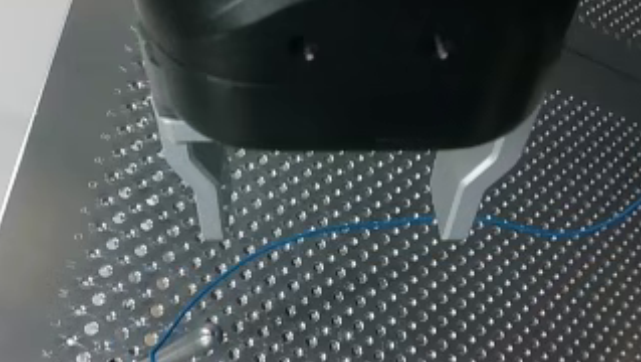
(1) How far away does pixel (x=73, y=61) sit from the point where this was shot?
(A) 657 mm
(B) 457 mm
Solution: B
(2) Compute the norm of the vector from pixel (x=73, y=61) to pixel (x=348, y=186).
(A) 244 mm
(B) 418 mm
(C) 83 mm
(D) 142 mm
Solution: A
(3) Camera distance of pixel (x=603, y=202)?
(A) 1424 mm
(B) 674 mm
(C) 6351 mm
(D) 3008 mm
Solution: B
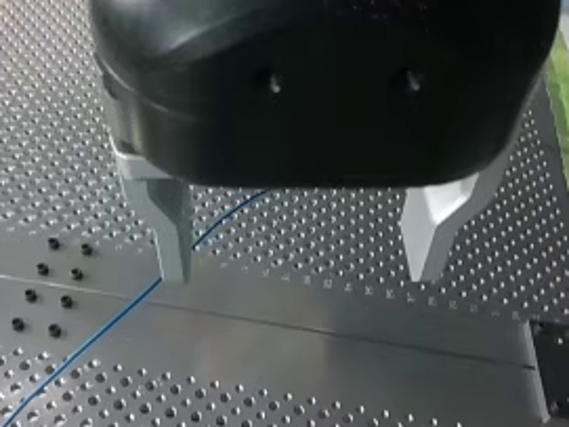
(4) How far away does pixel (x=397, y=213) sit from the point where this was shot?
(A) 680 mm
(B) 1124 mm
Solution: A
(5) Compute the norm of the vector from pixel (x=486, y=346) to pixel (x=559, y=354).
(A) 65 mm
(B) 122 mm
Solution: A
(6) Camera distance of pixel (x=368, y=322)?
(A) 401 mm
(B) 577 mm
Solution: B
